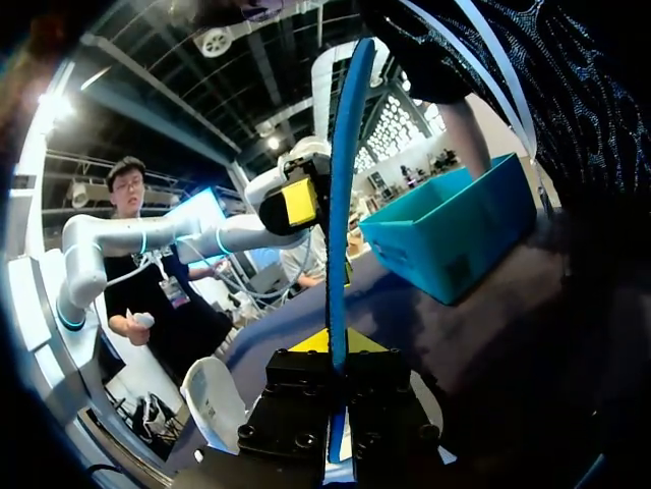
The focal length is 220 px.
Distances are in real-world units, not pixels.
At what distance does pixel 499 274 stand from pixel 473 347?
0.462ft

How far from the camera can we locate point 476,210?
10.79 inches

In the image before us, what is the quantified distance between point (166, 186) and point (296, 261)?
5.945 m

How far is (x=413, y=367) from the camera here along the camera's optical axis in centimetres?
22.7

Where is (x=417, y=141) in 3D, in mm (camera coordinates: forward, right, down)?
(6240, 2624, -3696)

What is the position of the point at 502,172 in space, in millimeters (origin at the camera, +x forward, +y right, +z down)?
(276, 285, -136)

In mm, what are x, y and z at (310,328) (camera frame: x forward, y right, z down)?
(503, -72, 193)

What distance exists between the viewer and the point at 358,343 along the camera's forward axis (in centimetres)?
9.4

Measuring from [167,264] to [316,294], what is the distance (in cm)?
65.2

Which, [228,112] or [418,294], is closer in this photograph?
[418,294]

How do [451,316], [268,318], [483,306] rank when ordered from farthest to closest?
[268,318], [451,316], [483,306]

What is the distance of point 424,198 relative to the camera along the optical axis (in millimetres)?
634

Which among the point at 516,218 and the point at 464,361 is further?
the point at 516,218

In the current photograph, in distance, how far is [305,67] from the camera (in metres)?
3.762

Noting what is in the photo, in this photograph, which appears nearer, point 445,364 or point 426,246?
point 445,364

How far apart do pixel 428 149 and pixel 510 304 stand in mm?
7402

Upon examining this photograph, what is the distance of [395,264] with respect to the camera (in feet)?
1.525

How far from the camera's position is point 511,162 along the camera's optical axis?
0.277 metres

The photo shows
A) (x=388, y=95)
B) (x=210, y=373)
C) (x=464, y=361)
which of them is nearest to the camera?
(x=210, y=373)

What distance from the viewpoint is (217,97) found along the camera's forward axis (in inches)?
136.65

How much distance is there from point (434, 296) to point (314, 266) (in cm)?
146.5

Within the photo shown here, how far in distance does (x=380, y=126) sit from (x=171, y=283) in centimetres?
795.6

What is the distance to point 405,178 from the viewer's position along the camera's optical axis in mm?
6741
